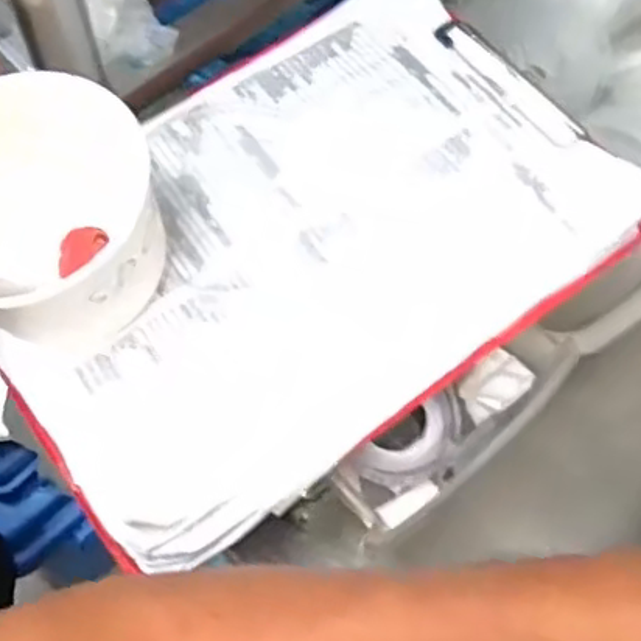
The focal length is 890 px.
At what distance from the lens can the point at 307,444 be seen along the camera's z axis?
446 mm

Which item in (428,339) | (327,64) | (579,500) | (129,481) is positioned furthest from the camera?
(579,500)

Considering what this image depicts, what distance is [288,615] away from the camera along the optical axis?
0.325m

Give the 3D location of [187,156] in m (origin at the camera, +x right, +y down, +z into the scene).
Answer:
(-0.078, -0.096, 0.518)

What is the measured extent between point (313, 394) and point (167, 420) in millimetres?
75

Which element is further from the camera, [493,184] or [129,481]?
[493,184]

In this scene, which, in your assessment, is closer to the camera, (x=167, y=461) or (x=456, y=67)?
(x=167, y=461)

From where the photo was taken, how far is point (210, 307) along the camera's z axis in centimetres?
47.6

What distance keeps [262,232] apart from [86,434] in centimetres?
14.7

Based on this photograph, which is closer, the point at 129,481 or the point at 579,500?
the point at 129,481

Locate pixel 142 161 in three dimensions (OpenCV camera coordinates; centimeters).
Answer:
(-8.2, -7.3, 40.7)

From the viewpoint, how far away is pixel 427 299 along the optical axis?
482 mm

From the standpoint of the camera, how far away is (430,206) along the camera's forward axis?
0.502 meters

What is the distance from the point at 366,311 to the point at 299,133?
0.121 m

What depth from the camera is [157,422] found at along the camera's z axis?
44.7 cm

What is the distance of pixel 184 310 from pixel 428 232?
0.461ft

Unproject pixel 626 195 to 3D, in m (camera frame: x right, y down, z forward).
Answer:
(0.166, -0.068, 0.498)

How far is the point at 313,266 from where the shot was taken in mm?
486

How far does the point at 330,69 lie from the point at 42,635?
37.0cm

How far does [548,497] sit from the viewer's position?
642mm

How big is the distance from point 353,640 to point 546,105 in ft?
1.137

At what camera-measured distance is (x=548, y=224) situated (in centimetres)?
49.5

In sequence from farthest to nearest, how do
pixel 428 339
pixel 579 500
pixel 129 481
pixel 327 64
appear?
pixel 579 500, pixel 327 64, pixel 428 339, pixel 129 481
